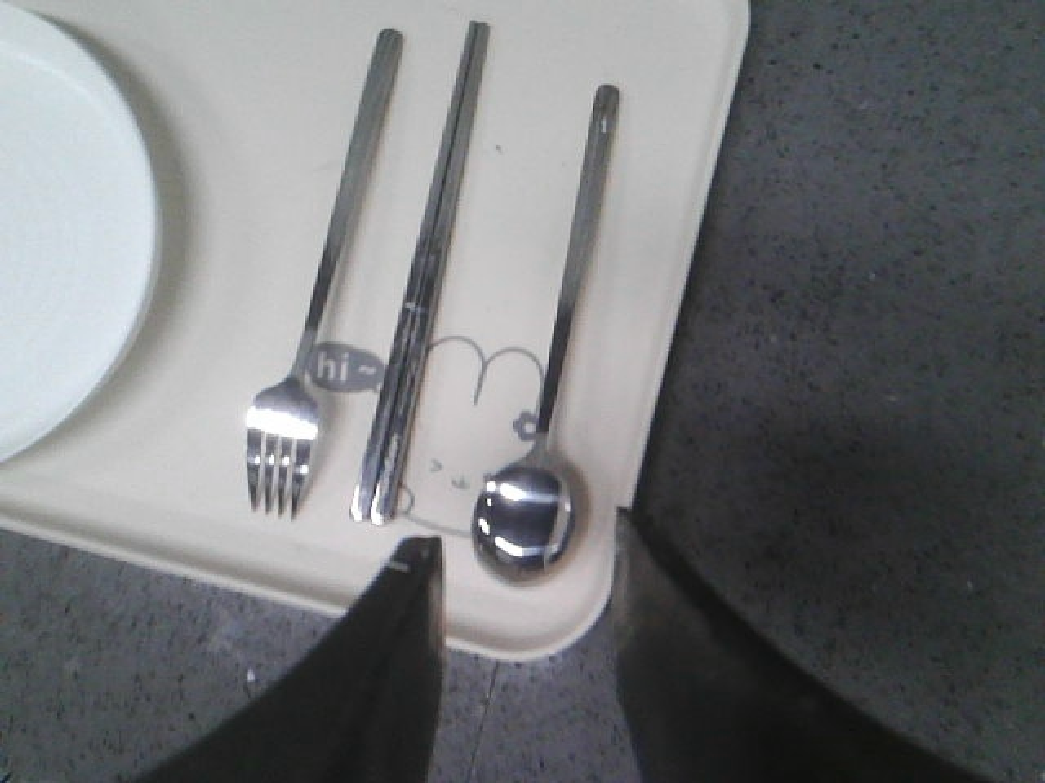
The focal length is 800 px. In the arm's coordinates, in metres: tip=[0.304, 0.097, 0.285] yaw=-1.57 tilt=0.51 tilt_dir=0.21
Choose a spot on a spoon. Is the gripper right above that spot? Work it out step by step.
Spoon: pixel (524, 521)
Spot straight below the gripper: (590, 527)
Gap right in the picture ≈ -0.022 m
Gap up in the picture ≈ 0.003 m
Picture right, in the arm's axes = (cos(yaw), sin(yaw)) = (cos(-1.57), sin(-1.57)) = (0.001, -1.000)
Picture up, in the arm's axes = (-sin(yaw), cos(yaw)) = (1.000, 0.001)
Move = gap right × picture right + gap up × picture up = -0.022 × (0.001, -1.000) + 0.003 × (1.000, 0.001) = (0.003, 0.022) m
Goal = tip + move = (0.304, 0.097) + (0.003, 0.022) = (0.307, 0.119) m
Length of the move = √(0.003² + 0.022²) = 0.022 m
Lined up (within 0.02 m)? 0.022 ≥ 0.02, so no
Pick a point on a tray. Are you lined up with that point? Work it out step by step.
Tray: pixel (240, 90)
Spot straight below the gripper: (590, 527)
Gap right in the picture ≈ -0.127 m
Gap up in the picture ≈ 0.167 m
Picture right, in the arm's axes = (cos(yaw), sin(yaw)) = (cos(-1.57), sin(-1.57)) = (0.001, -1.000)
Picture up, in the arm's axes = (-sin(yaw), cos(yaw)) = (1.000, 0.001)
Move = gap right × picture right + gap up × picture up = -0.127 × (0.001, -1.000) + 0.167 × (1.000, 0.001) = (0.167, 0.127) m
Goal = tip + move = (0.304, 0.097) + (0.167, 0.127) = (0.471, 0.224) m
Length of the move = √(0.167² + 0.127²) = 0.210 m
Lined up (within 0.02 m)? 0.210 ≥ 0.02, so no
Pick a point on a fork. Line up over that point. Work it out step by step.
Fork: pixel (284, 411)
Spot straight below the gripper: (590, 527)
Gap right in the picture ≈ -0.109 m
Gap up in the picture ≈ 0.043 m
Picture right, in the arm's axes = (cos(yaw), sin(yaw)) = (cos(-1.57), sin(-1.57)) = (0.001, -1.000)
Picture up, in the arm's axes = (-sin(yaw), cos(yaw)) = (1.000, 0.001)
Move = gap right × picture right + gap up × picture up = -0.109 × (0.001, -1.000) + 0.043 × (1.000, 0.001) = (0.043, 0.109) m
Goal = tip + move = (0.304, 0.097) + (0.043, 0.109) = (0.347, 0.206) m
Length of the move = √(0.043² + 0.109²) = 0.117 m
Lined up before the move (within 0.02 m)? 0.117 ≥ 0.02, so no
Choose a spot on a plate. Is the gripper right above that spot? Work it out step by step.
Plate: pixel (77, 194)
Spot straight below the gripper: (590, 527)
Gap right in the picture ≈ -0.188 m
Gap up in the picture ≈ 0.127 m
Picture right, in the arm's axes = (cos(yaw), sin(yaw)) = (cos(-1.57), sin(-1.57)) = (0.001, -1.000)
Picture up, in the arm's axes = (-sin(yaw), cos(yaw)) = (1.000, 0.001)
Move = gap right × picture right + gap up × picture up = -0.188 × (0.001, -1.000) + 0.127 × (1.000, 0.001) = (0.127, 0.188) m
Goal = tip + move = (0.304, 0.097) + (0.127, 0.188) = (0.431, 0.285) m
Length of the move = √(0.127² + 0.188²) = 0.227 m
Lined up (within 0.02 m)? 0.227 ≥ 0.02, so no
